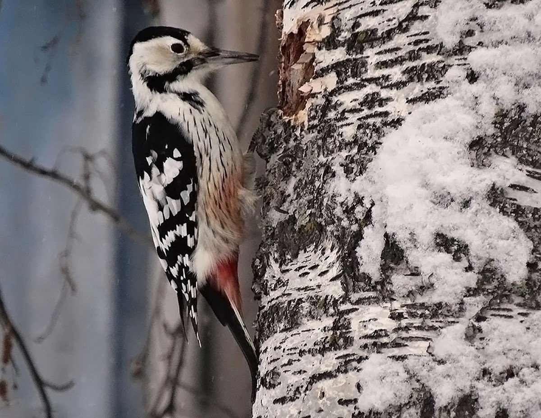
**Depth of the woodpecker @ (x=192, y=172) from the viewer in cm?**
approx. 57.7 centimetres

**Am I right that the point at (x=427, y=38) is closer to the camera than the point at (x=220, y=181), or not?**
yep

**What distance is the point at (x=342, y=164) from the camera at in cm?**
approx. 44.3 centimetres

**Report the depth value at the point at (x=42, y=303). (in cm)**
approx. 74.6 centimetres

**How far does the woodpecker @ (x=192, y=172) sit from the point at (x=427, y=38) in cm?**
approx. 19.9 centimetres

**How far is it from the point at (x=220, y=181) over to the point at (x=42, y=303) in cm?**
approx. 23.8 centimetres

